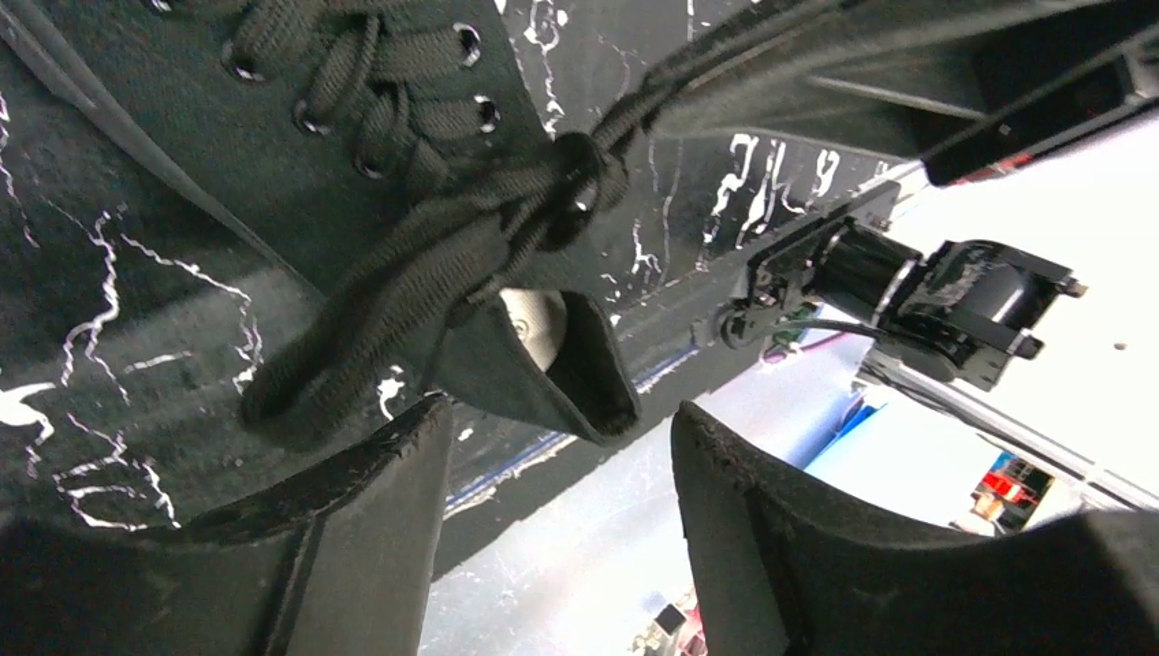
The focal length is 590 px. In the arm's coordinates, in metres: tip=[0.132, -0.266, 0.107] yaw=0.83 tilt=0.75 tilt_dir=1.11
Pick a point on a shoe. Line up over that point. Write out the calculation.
Shoe: pixel (312, 110)
Where the gripper would land: (461, 323)
Offset right in the picture ≈ -0.024 m
Offset up in the picture ≈ 0.066 m
Picture right, in the arm's axes = (cos(yaw), sin(yaw)) = (cos(0.83), sin(0.83)) = (0.675, 0.738)
Picture up, in the arm's axes = (-sin(yaw), cos(yaw)) = (-0.738, 0.675)
Move = offset right · picture right + offset up · picture up = -0.024 · (0.675, 0.738) + 0.066 · (-0.738, 0.675) = (-0.065, 0.027) m
Target = tip + move = (0.132, -0.266) + (-0.065, 0.027) = (0.067, -0.239) m
Length of the move = √((-0.065)² + 0.027²) = 0.070 m
Already lined up (within 0.02 m)? 0.070 ≥ 0.02, so no
